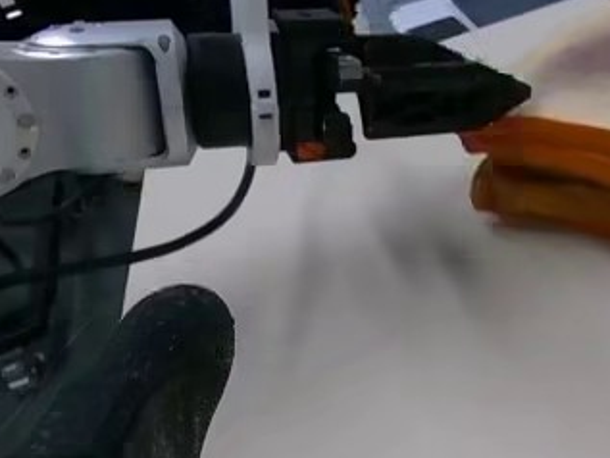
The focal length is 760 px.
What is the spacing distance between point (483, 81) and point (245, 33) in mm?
102

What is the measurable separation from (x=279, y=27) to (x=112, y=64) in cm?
6.9

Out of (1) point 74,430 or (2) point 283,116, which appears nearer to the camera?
(1) point 74,430

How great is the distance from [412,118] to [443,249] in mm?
74

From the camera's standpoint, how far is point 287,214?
45.0cm

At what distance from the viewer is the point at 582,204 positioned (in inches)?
13.25

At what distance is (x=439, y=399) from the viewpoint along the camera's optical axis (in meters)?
0.288

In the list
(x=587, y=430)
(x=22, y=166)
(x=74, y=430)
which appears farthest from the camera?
(x=22, y=166)

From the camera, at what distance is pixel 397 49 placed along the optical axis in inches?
13.04

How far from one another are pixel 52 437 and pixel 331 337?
0.910 feet

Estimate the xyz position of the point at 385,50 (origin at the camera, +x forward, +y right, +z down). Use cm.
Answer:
(33.0, 3.6, -7.5)

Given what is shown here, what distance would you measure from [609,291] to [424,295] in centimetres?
8.3

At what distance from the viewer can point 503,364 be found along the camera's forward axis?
11.55 inches

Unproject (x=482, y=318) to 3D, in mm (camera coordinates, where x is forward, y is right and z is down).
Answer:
(320, 77, 39)

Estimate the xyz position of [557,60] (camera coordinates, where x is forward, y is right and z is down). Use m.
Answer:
(0.370, 0.125, -0.083)

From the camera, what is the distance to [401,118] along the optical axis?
32.9cm

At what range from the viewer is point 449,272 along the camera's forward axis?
0.355 metres

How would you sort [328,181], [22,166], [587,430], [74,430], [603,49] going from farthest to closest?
[328,181] → [603,49] → [22,166] → [587,430] → [74,430]

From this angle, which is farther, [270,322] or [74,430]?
[270,322]

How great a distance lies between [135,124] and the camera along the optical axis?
320 millimetres

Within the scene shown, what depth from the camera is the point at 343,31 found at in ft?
1.085

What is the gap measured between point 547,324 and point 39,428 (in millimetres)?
265

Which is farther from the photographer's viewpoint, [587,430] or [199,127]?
[199,127]
